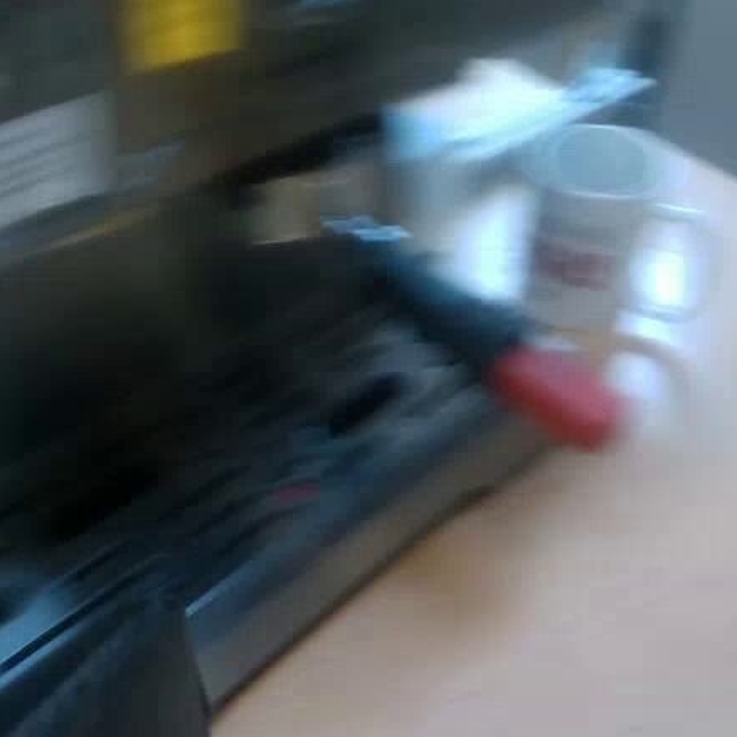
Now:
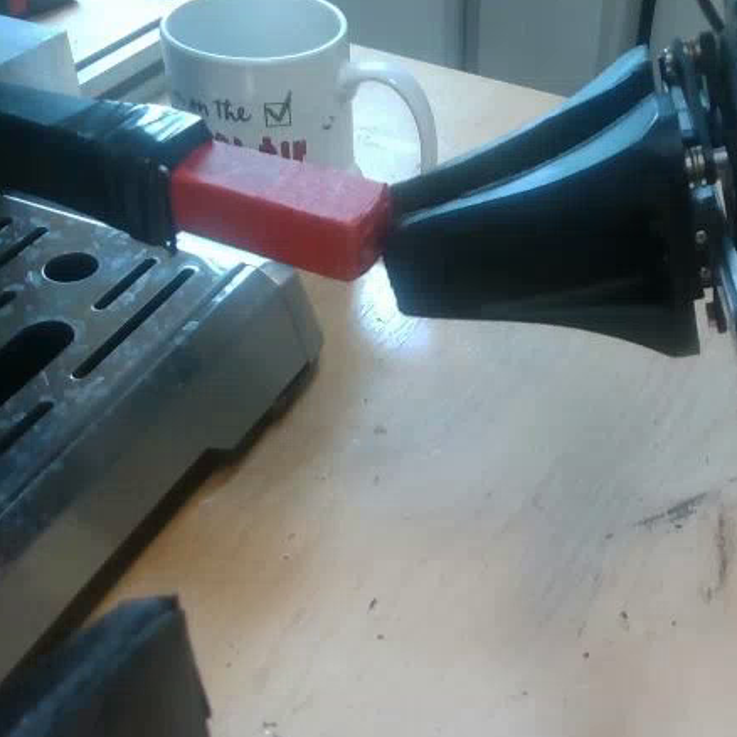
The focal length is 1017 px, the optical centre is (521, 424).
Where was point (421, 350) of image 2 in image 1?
[662, 442]
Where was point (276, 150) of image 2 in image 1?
[592, 262]
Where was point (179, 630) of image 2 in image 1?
on the gripper
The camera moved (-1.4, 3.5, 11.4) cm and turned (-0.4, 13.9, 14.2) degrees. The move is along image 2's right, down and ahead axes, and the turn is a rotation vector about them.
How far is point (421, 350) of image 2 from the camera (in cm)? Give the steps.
In image 1: (662, 442)
Lens distortion: small
Without the rotation = (662, 442) rotated by (0.4, -13.9, -14.2) degrees = (416, 430)
Disparity in y = 430 - 350 = 80 px
Pixels from centre = 430 - 424 = 6 px
Depth = (focal length · move down - pixels from centre · move ahead) / disparity = (1017 · 3.5 - 6 · 11.4) / 80 = (3559.5 - 68.4) / 80 = 3491.1 / 80 = 43.6 cm
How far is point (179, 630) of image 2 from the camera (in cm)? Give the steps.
In image 1: it moves with the camera, so can't triangulate
Estimated depth ≈ 11.6 cm
